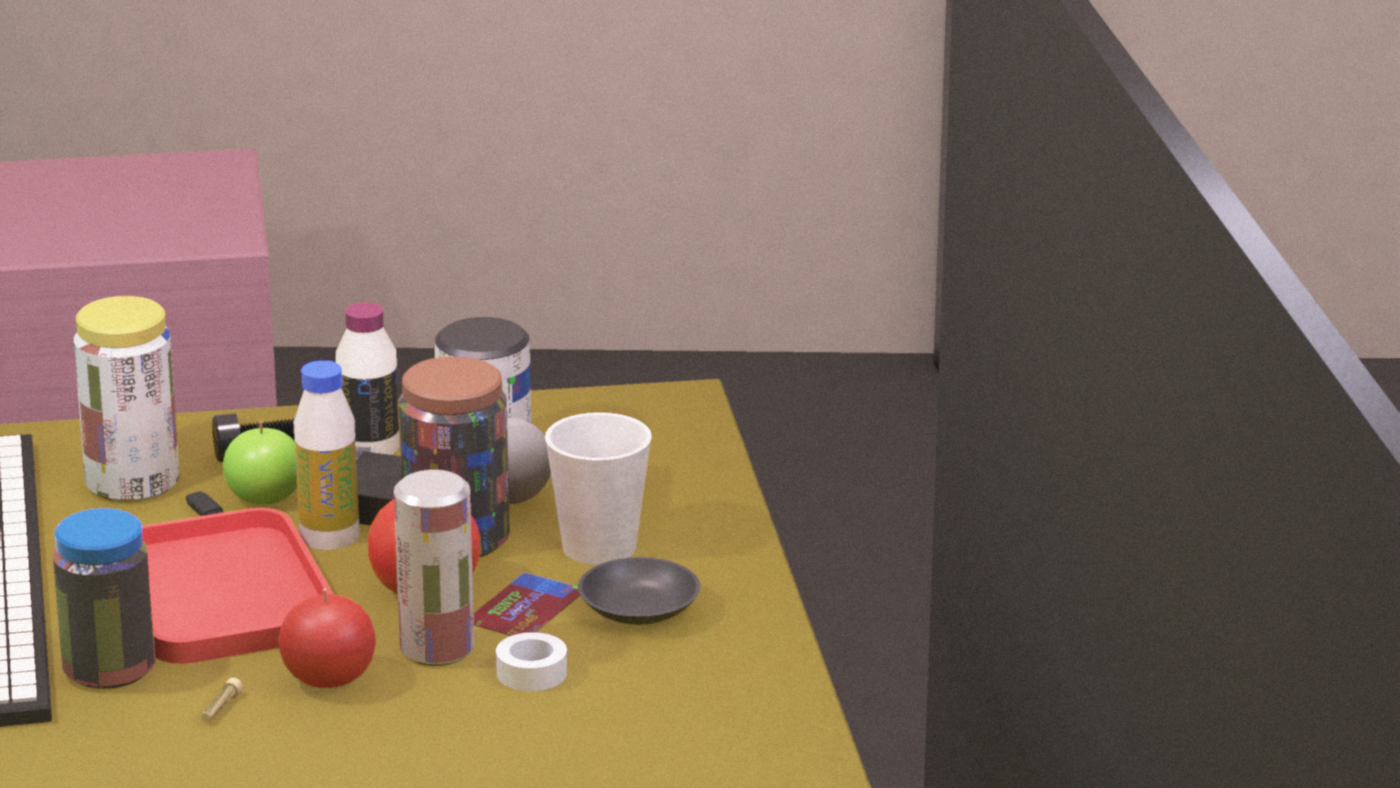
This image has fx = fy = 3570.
please estimate depth for the can at column 434, row 567
Report lengths in m. Leave out the unit.
2.51
quick check: the cup at column 598, row 483 or the point at column 50, row 411 closer to cam?
cup at column 598, row 483
For this image, determine the depth of the jar at column 126, row 399. Report lengths in m. Leave out the unit.
2.73
The point at column 256, row 483 — depth (m)? Leave out the unit.
2.74
Checking: how far is the point at column 503, row 449 from my camera right now (m)? Leave out the unit.
2.67
